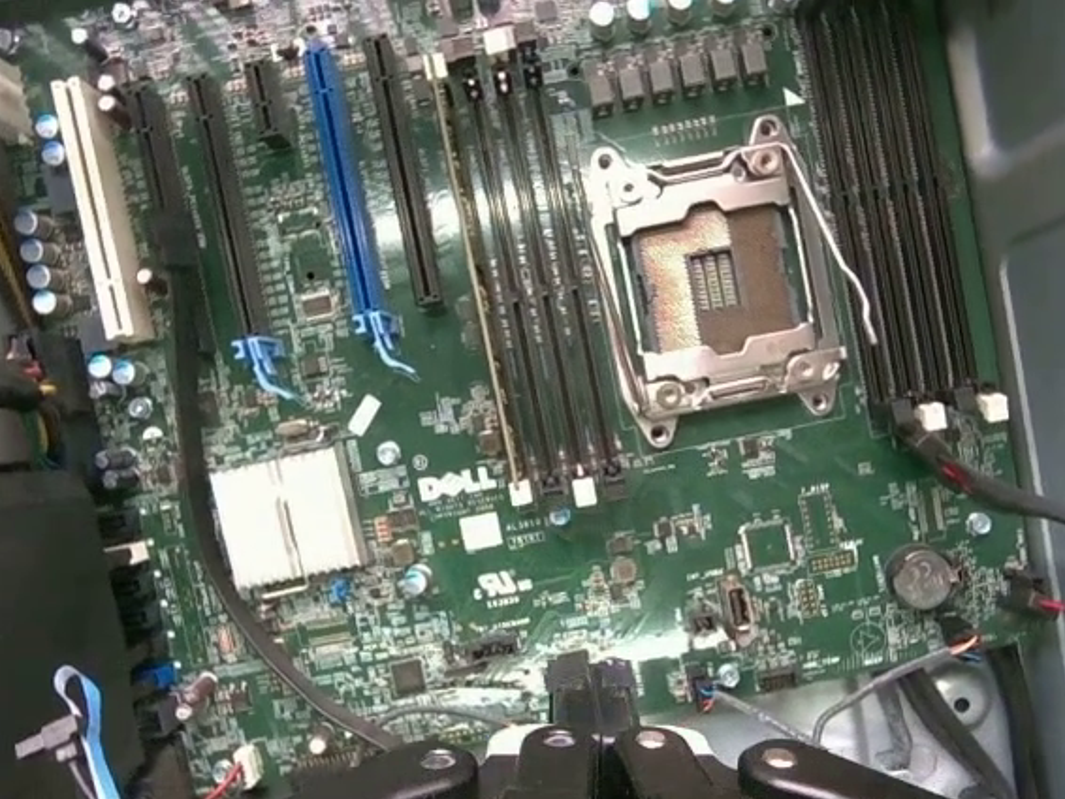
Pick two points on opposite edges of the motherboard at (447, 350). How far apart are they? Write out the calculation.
Real span: about 31.0 cm
Edges: (94, 406), (979, 267)
Span in pixels = sqrt((979 - 94)^2 + (406 - 267)^2) = 896 px
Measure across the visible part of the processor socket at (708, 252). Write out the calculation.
Real span: about 8.3 cm
Edges: (690, 158), (737, 402)
Span in pixels = sqrt((737 - 690)^2 + (402 - 158)^2) = 248 px
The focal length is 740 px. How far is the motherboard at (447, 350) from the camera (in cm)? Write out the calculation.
Depth = focal length * real span / span in pixels = 740 * 31.0 / 896 = 25.6 cm
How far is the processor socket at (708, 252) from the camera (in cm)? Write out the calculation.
Depth = focal length * real span / span in pixels = 740 * 8.3 / 248 = 24.8 cm
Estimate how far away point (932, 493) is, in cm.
25.5
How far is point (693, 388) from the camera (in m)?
0.251
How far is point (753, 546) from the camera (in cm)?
25.6
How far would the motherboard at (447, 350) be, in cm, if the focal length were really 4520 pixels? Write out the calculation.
Depth = focal length * real span / span in pixels = 4520 * 31.0 / 896 = 156.4 cm
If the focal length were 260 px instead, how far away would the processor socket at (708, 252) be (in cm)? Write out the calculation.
Depth = focal length * real span / span in pixels = 260 * 8.3 / 248 = 8.7 cm
